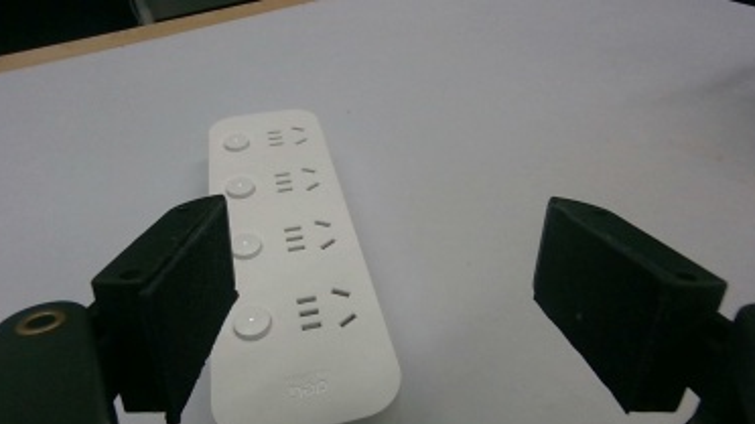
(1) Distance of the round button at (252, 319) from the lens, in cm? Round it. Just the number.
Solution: 17
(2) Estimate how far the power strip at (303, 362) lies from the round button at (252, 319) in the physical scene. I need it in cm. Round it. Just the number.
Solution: 3
